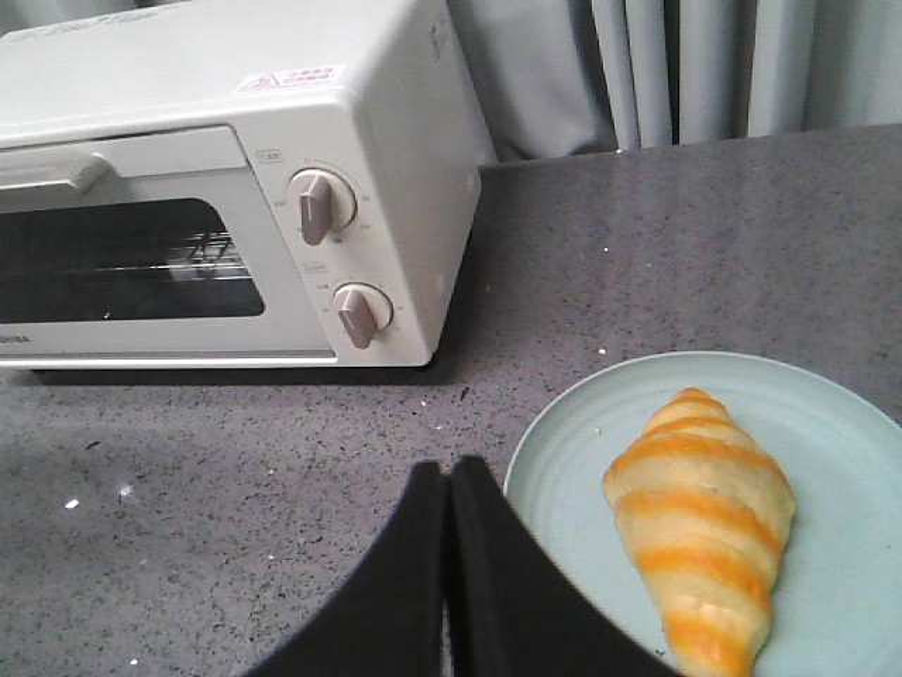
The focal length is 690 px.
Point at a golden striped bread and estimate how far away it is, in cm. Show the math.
Pixel: (702, 531)
Edges: (659, 409), (764, 642)
Apparent size = √((764 − 659)² + (642 − 409)²) = 256 px
Actual size ≈ 11.6 cm
Depth = focal length × actual size ÷ apparent size = 690 × 11.6 ÷ 256 = 31.3 cm
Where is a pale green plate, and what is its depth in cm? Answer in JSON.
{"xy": [578, 478], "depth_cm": 37.6}
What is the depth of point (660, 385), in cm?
40.2
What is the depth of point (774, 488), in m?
0.314
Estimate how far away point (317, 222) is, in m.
0.353
